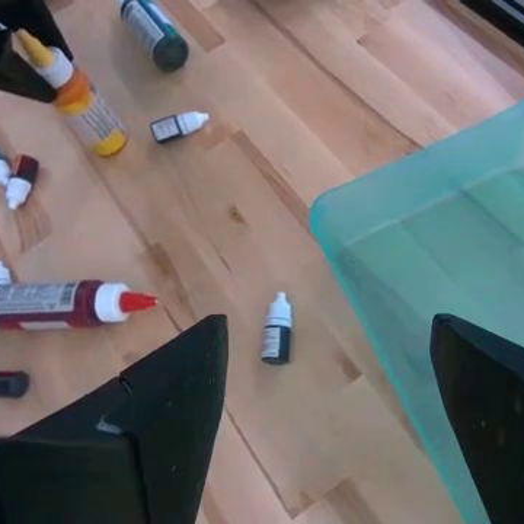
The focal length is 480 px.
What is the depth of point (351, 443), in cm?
29.8
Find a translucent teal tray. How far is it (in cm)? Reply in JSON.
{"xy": [515, 232], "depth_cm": 33.6}
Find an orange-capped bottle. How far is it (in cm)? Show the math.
Position in the image: (98, 125)
Edge pixels: (25, 31), (116, 152)
Size in pixels = sqrt((116 - 25)**2 + (152 - 31)**2) = 151 px
True size ~ 11.4 cm
Distance from the camera = focal length * true size / size in pixels = 480 * 11.4 / 151 = 36.2 cm
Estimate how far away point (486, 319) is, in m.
0.316
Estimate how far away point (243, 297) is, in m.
0.347
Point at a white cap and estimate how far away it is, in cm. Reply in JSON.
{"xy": [278, 310], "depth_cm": 32.3}
